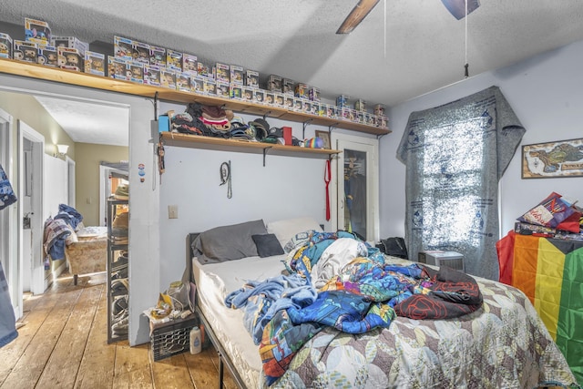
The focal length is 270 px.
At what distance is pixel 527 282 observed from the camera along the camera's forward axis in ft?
6.89

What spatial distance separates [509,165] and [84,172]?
715 centimetres

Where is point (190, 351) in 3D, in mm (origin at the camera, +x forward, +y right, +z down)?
(2158, -815, 1269)

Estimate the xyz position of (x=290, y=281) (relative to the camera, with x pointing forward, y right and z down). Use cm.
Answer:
(150, -1, 49)

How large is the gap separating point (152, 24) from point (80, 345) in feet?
8.76

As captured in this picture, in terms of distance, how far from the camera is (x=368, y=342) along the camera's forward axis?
102 centimetres

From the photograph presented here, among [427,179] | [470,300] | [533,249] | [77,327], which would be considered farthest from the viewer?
[427,179]

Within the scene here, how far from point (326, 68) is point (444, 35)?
103cm

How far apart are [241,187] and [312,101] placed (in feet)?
4.18

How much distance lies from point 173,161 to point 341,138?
210cm

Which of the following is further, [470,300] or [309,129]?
[309,129]

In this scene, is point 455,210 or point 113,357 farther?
point 455,210

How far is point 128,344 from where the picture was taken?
90.7 inches

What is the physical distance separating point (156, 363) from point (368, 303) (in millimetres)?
1829

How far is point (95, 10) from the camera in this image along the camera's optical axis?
1828mm

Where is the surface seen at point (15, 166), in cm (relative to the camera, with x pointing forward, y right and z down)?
(278, -288, -29)

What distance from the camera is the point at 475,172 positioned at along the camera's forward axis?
2836mm

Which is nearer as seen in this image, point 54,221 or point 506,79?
point 506,79

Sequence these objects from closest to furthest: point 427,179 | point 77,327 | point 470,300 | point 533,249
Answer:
point 470,300 → point 533,249 → point 77,327 → point 427,179

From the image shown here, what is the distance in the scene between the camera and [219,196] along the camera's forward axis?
109 inches

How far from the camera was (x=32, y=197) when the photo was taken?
3457 millimetres

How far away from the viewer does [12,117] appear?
2.73 metres

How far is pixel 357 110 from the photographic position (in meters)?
3.47
